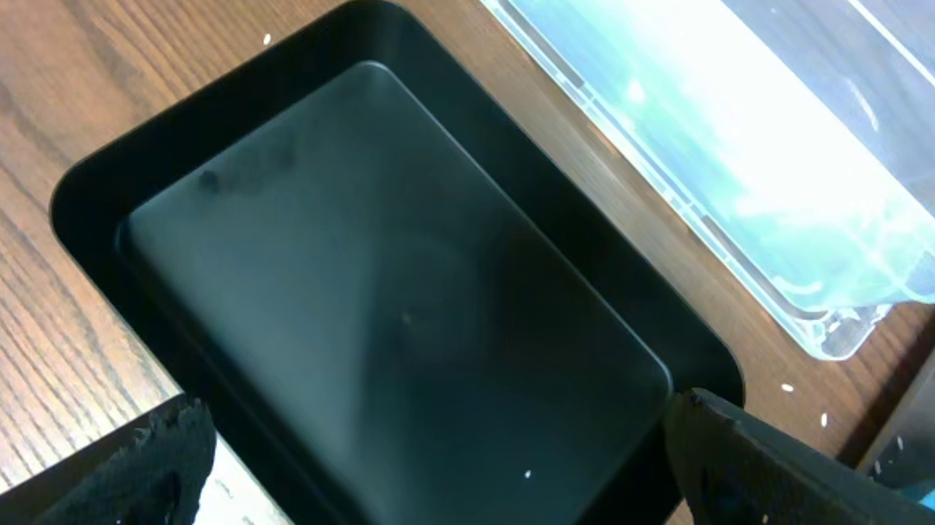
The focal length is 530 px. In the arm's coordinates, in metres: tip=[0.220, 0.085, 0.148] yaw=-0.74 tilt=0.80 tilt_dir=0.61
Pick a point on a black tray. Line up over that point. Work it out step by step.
Black tray: pixel (364, 273)
Where the gripper would land: (357, 411)
Gap right in the picture ≈ 0.001 m
Gap up in the picture ≈ 0.064 m
Picture right, in the arm's axes = (cos(yaw), sin(yaw)) = (cos(-0.74), sin(-0.74)) = (0.738, -0.674)
Picture up, in the arm's axes = (-sin(yaw), cos(yaw)) = (0.674, 0.738)
Move = gap right × picture right + gap up × picture up = 0.001 × (0.738, -0.674) + 0.064 × (0.674, 0.738) = (0.044, 0.047) m
Goal = tip + move = (0.220, 0.085) + (0.044, 0.047) = (0.264, 0.132) m
Length of the move = √(0.044² + 0.047²) = 0.064 m
Lined up before the move (within 0.02 m)? 0.064 ≥ 0.02, so no
